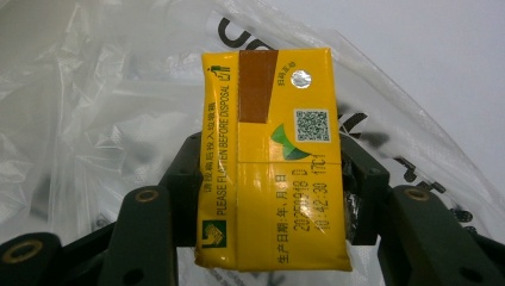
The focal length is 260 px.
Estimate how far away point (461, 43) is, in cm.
20.2
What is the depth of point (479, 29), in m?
0.205
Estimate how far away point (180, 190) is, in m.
0.074
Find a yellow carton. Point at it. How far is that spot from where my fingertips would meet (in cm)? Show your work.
Where the fingertips would meet: at (272, 157), depth ~ 11.2 cm
Yellow carton: at (270, 203), depth ~ 7.4 cm
Forward = object depth - fingertip depth = 7.4 - 11.2 = -3.8 cm
Right of the fingertips ~ -0.3 cm
Down from the fingertips ~ 1.1 cm
Total distance = sqrt(forward**2 + right**2 + down**2) = sqrt((-3.8)**2 + (-0.3)**2 + 1.1**2) = 4.0 cm
